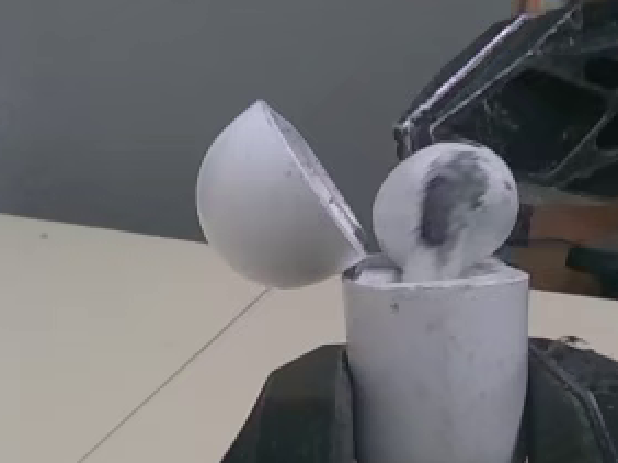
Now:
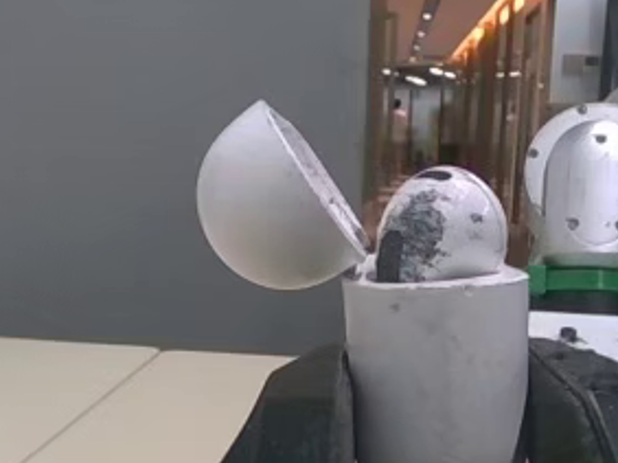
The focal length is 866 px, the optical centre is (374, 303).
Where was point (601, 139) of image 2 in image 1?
moved
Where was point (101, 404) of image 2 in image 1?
[231, 297]
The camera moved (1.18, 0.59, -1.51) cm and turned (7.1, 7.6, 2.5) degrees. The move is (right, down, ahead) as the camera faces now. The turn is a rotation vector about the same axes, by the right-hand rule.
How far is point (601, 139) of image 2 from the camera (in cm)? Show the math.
Match in image 1: it moved, so can't triangulate
Depth by eye ~ 33.2 cm
